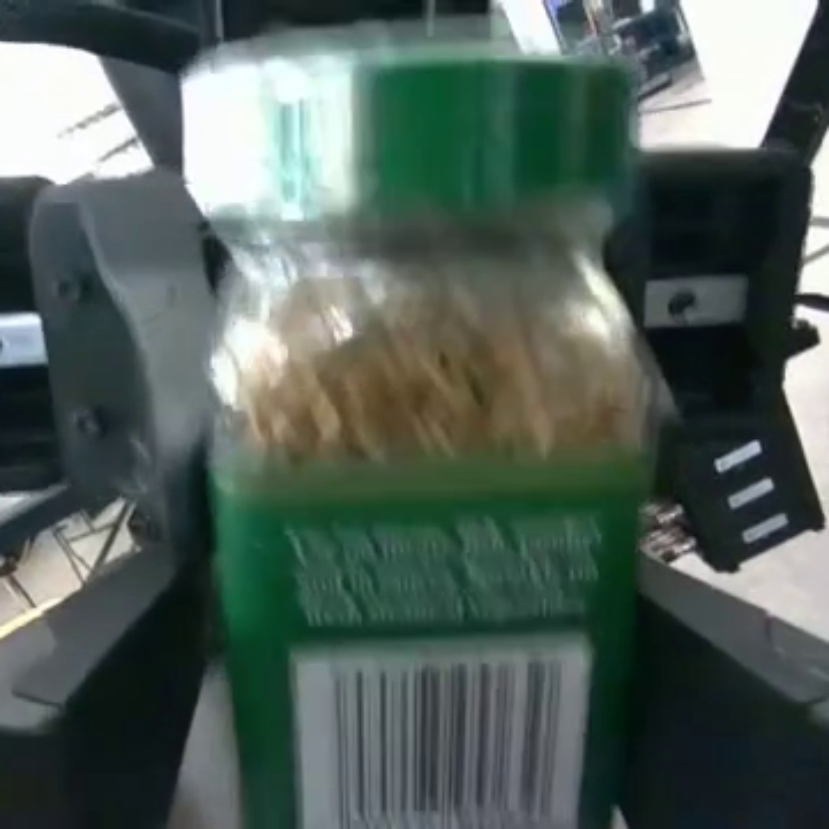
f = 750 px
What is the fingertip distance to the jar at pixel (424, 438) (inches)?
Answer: roughly 1.7 inches
